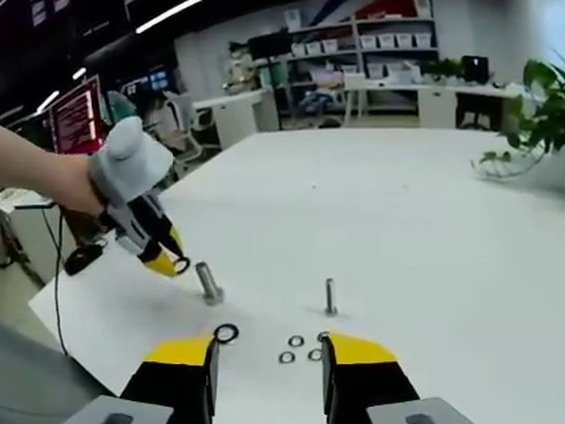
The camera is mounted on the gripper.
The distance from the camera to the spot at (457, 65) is two hundred fifty-six centimetres.
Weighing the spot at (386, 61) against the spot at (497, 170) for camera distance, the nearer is the spot at (497, 170).
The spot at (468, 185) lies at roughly fifty-seven centimetres from the camera.
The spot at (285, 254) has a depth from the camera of forty-seven centimetres.
